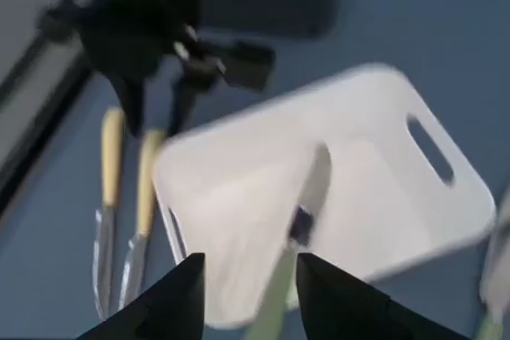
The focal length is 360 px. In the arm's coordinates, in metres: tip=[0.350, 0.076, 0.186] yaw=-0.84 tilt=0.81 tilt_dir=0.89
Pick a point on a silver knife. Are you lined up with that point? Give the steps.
Silver knife: pixel (507, 243)
Spot straight below the gripper: (267, 321)
Offset right in the picture ≈ 0.185 m
Offset up in the picture ≈ 0.061 m
Picture right, in the arm's axes = (cos(yaw), sin(yaw)) = (cos(-0.84), sin(-0.84)) = (0.667, -0.745)
Picture up, in the arm's axes = (-sin(yaw), cos(yaw)) = (0.745, 0.667)
Move = offset right × picture right + offset up × picture up = 0.185 × (0.667, -0.745) + 0.061 × (0.745, 0.667) = (0.169, -0.097) m
Goal = tip + move = (0.350, 0.076) + (0.169, -0.097) = (0.519, -0.021) m
Length of the move = √(0.169² + (-0.097)²) = 0.195 m
Lined up (within 0.02 m)? 0.195 ≥ 0.02, so no
